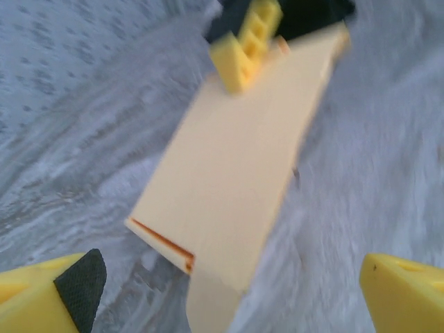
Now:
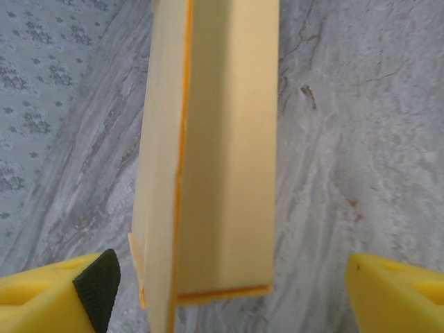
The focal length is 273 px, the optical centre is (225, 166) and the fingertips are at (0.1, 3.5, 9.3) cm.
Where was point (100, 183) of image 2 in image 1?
[97, 166]
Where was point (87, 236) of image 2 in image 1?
[69, 206]
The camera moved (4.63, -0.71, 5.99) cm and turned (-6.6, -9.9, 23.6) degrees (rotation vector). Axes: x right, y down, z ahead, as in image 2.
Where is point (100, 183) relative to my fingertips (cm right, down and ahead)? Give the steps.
Match in image 1: (97, 166)
Lens distortion: small
With the camera's turn undone = (97, 166) rotated by (6.6, 9.9, -23.6) degrees = (154, 175)
Shift in x = 154 - 100 = 54 px
Pixels from centre = 154 - 225 = -71 px
Depth = (focal length · move right - pixels from centre · move ahead) / shift = (273 · 4.63 - (-71) · 5.99) / 54 = (1263.99 - (-425.29)) / 54 = 1689.28 / 54 = 31.3 cm
Right of the camera ≈ -14.5 cm
Down from the camera ≈ 1.9 cm
From the fingertips = (right, down, depth) - fingertips = (-14.5, 1.9, 31.3) - (0.1, 3.5, 9.3) = (-14.6, -1.6, 22.0) cm
Would closing now pinch that exact spot? no
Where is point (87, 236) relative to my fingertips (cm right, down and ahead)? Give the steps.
Match in image 1: (69, 206)
Lens distortion: small
With the camera's turn undone = (69, 206) rotated by (6.6, 9.9, -23.6) degrees = (147, 218)
Shift in x = 147 - 87 = 60 px
Pixels from centre = 147 - 225 = -78 px
Depth = (focal length · move right - pixels from centre · move ahead) / shift = (273 · 4.63 - (-78) · 5.99) / 60 = (1263.99 - (-467.22)) / 60 = 1731.21 / 60 = 28.9 cm
Right of the camera = (x - centre x) · depth / focal length = (87 - 225) · 28.9 / 273 = -14.6 cm
Down from the camera = (y - centre y) · depth / focal length = (236 - 166) · 28.9 / 273 = 7.4 cm
From the fingertips = (right, down, depth) - fingertips = (-14.6, 7.4, 28.9) - (0.1, 3.5, 9.3) = (-14.7, 3.9, 19.6) cm
Would closing now pinch that exact spot? no
